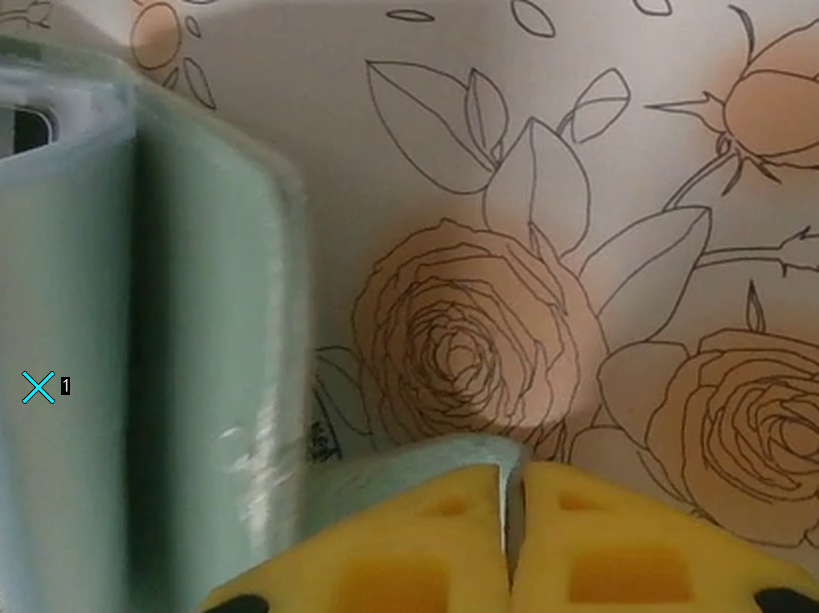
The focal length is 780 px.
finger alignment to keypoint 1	left 0.053 m, up 0.017 m
